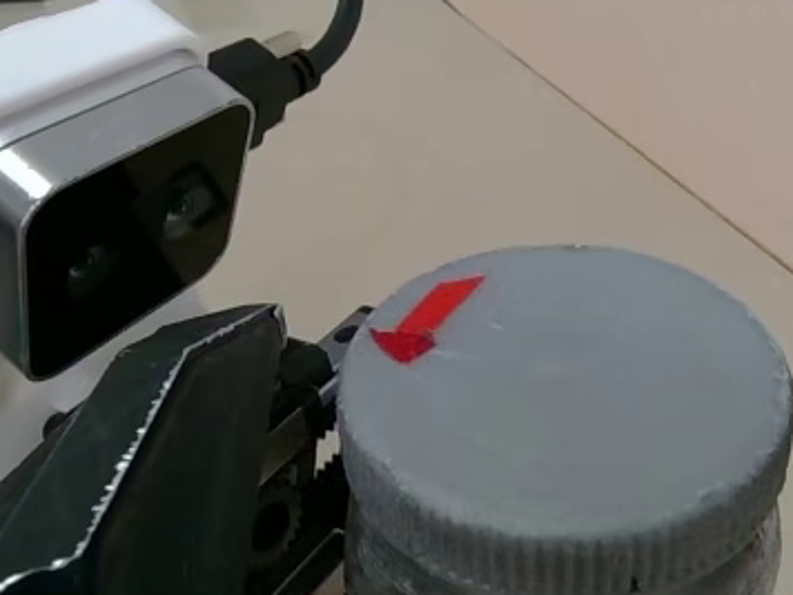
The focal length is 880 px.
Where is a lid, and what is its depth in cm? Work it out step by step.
Position in the image: (564, 384)
Edge pixels: (341, 424), (791, 424)
Span in the image = 791 - 341 = 450 px
Physical span: about 4.1 cm
Depth = focal length * physical span / span in the image = 880 * 4.1 / 450 = 8.0 cm
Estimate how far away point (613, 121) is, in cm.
50.9
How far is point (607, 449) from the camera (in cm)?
7.9
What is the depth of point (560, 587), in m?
0.074
